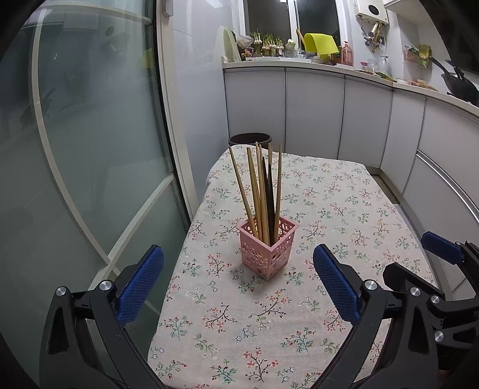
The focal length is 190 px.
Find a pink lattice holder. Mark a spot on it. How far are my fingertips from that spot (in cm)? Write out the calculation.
Where the fingertips would meet: pixel (239, 244), depth ≈ 13.1 cm
Pink lattice holder: pixel (265, 259), depth ≈ 28.6 cm
Ahead = object depth - fingertip depth = 28.6 - 13.1 = 15.5 cm
Right of the fingertips ≈ 4.2 cm
Down from the fingertips ≈ 6.9 cm
Total distance = √(ahead² + right² + down²) = √(15.5² + 4.2² + 6.9²) = 17.5 cm
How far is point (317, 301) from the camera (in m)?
0.27
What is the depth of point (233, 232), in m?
0.43
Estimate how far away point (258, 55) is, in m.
1.34
